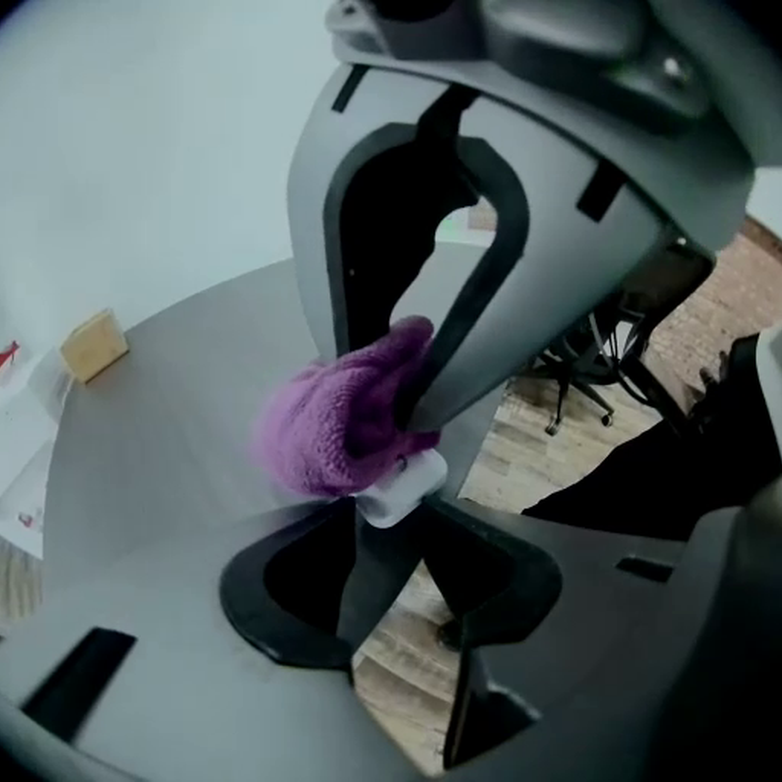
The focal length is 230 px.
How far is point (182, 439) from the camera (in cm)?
15.2
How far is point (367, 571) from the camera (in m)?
0.089
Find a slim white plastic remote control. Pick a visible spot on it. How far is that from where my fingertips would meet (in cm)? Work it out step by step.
Where the fingertips would meet: pixel (398, 494), depth ≈ 11.0 cm
Slim white plastic remote control: pixel (402, 486), depth ≈ 8.8 cm
Forward = object depth − fingertip depth = 8.8 − 11.0 = -2.2 cm
Right of the fingertips ≈ 0.0 cm
Down from the fingertips ≈ -1.4 cm
Total distance = √(forward² + right² + down²) = √((-2.2)² + 0.0² + (-1.4)²) = 2.6 cm
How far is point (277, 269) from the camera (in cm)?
59.3
